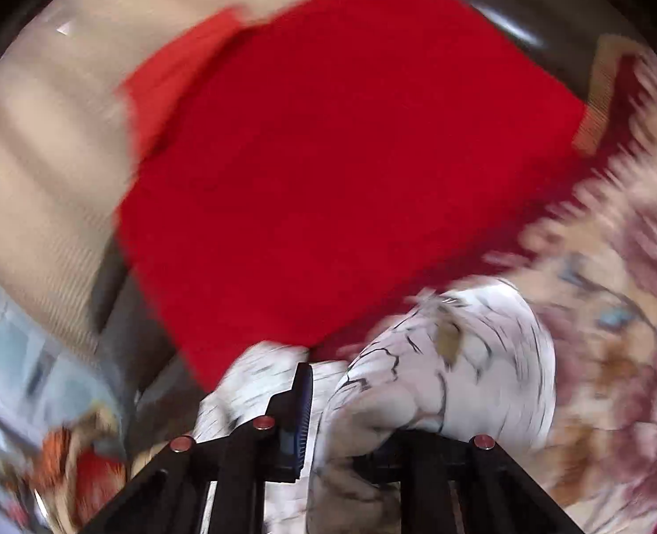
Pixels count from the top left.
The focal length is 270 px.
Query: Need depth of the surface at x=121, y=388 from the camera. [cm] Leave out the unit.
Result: 68
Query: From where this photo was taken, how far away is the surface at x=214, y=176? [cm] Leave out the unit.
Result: 46
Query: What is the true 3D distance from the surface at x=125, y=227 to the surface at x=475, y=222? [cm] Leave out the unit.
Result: 71
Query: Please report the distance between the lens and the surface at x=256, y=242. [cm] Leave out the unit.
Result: 45
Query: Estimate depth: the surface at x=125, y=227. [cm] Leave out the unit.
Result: 51
